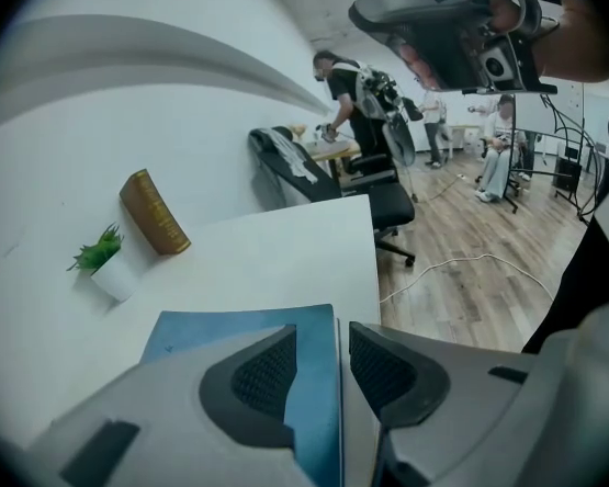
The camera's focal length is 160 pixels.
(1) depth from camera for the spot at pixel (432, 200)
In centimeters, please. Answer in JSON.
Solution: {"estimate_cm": 156.6}
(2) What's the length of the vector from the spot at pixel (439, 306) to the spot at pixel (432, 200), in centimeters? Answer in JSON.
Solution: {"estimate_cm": 140.2}
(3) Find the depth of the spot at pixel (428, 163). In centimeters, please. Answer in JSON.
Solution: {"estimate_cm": 257.0}
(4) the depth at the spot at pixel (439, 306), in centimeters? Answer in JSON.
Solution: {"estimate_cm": 72.8}
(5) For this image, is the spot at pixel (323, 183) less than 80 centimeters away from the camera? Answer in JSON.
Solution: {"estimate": false}
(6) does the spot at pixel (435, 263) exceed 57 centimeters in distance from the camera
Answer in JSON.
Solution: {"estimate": true}
